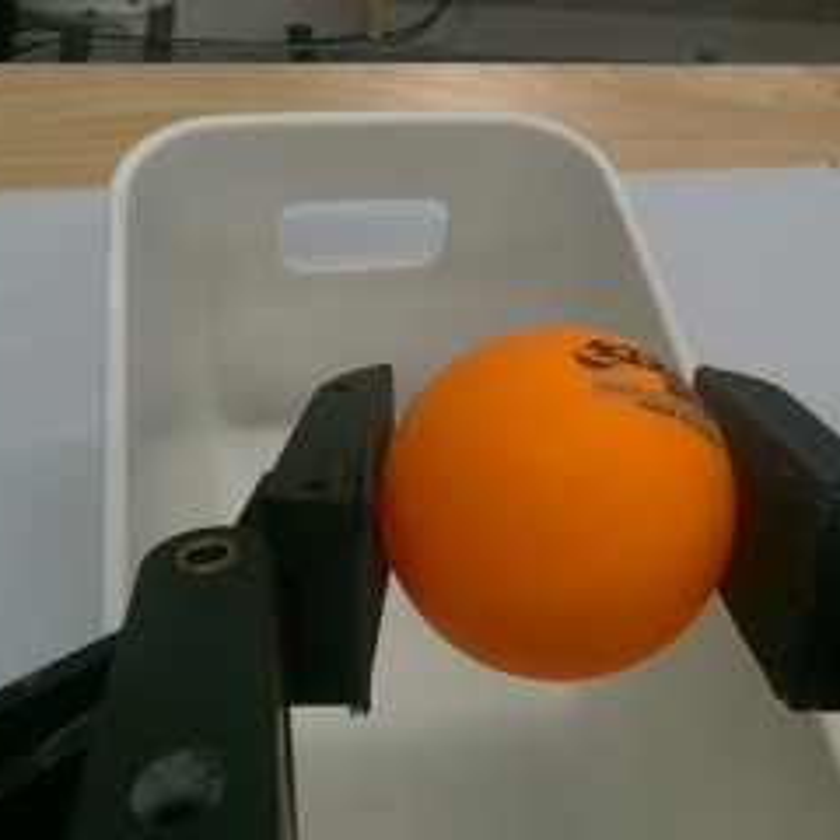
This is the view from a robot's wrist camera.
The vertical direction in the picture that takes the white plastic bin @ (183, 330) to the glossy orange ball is down.
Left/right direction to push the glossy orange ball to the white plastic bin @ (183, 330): left.
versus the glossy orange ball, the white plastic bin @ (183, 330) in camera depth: farther
